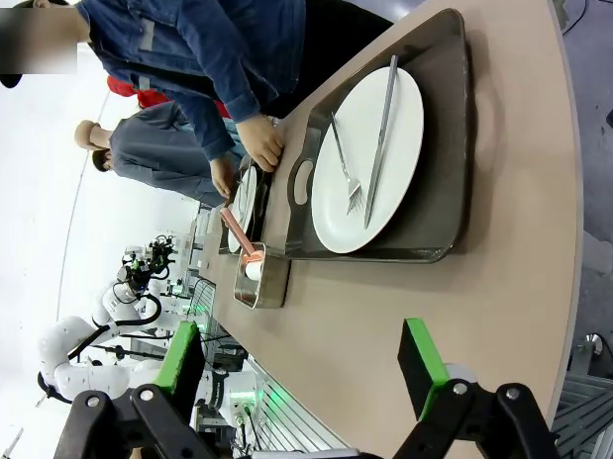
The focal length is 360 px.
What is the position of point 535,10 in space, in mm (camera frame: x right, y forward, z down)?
(222, 252, -215)

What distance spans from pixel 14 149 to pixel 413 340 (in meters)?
5.421

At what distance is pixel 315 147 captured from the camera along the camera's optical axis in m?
0.635

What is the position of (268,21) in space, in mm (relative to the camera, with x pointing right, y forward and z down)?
(-90, 755, -497)

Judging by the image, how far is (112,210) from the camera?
4.207 meters

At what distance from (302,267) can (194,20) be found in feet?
1.888

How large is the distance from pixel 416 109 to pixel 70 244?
4.812 meters

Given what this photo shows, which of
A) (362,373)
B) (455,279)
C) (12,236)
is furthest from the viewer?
(12,236)

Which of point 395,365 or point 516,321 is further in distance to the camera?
point 395,365

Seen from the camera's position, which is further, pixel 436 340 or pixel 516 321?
pixel 436 340

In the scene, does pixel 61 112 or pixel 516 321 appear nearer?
pixel 516 321

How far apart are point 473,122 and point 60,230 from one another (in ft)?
16.173

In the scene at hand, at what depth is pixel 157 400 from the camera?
0.093 meters

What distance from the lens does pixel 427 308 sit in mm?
330

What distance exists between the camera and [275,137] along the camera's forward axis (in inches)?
32.97

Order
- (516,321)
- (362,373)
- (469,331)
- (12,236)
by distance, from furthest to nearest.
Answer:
(12,236), (362,373), (469,331), (516,321)

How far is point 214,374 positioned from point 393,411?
2.760ft

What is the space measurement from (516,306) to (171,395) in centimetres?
24.7

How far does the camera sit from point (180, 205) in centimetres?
457.8

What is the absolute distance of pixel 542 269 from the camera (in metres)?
0.226

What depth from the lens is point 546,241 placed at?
22.7cm

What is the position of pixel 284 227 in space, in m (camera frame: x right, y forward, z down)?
(-0.044, 0.733, -0.005)

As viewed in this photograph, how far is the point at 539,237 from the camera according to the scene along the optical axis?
0.769 ft
